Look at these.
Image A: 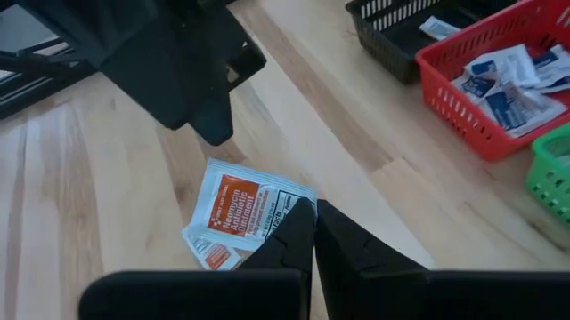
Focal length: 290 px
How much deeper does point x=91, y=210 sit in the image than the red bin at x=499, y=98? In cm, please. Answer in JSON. {"result_cm": 6.7}
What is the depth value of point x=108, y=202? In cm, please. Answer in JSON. {"result_cm": 31.8}
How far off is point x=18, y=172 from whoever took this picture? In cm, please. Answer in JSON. {"result_cm": 37.3}
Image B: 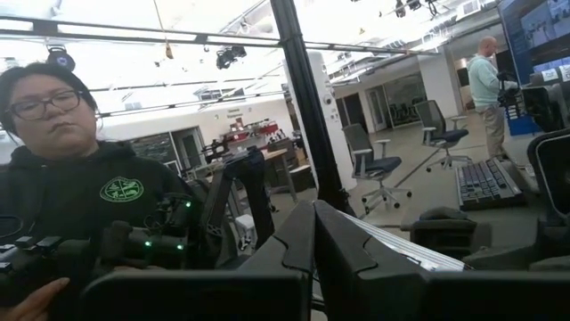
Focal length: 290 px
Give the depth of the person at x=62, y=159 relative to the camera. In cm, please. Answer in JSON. {"result_cm": 73.6}
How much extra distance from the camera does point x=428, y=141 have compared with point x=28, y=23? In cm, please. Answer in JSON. {"result_cm": 227.6}
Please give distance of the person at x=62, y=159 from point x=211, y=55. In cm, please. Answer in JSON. {"result_cm": 419.7}
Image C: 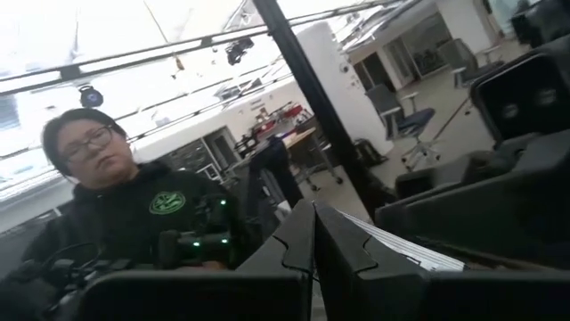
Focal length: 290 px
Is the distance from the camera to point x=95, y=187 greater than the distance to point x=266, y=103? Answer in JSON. {"result": false}
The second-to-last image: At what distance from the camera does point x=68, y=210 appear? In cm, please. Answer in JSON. {"result_cm": 68.6}
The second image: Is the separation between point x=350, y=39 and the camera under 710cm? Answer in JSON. {"result": true}
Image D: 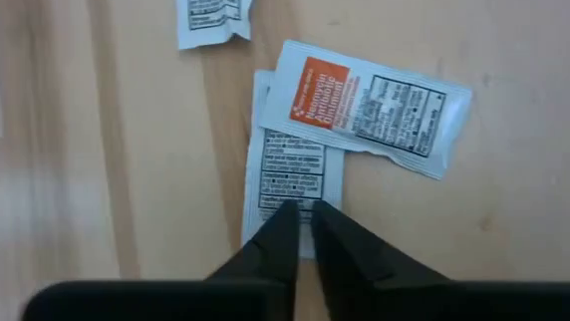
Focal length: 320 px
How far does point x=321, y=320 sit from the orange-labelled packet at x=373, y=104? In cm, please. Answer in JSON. {"result_cm": 5.9}
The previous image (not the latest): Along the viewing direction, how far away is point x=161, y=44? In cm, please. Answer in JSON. {"result_cm": 363.4}
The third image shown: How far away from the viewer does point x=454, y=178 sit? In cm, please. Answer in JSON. {"result_cm": 16.6}
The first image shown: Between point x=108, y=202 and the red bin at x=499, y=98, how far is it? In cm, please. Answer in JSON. {"result_cm": 40.1}
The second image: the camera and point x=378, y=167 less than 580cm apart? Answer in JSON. {"result": true}
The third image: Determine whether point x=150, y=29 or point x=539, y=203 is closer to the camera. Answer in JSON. {"result": "point x=539, y=203"}
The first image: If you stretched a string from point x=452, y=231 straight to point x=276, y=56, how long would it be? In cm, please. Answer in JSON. {"result_cm": 28.5}
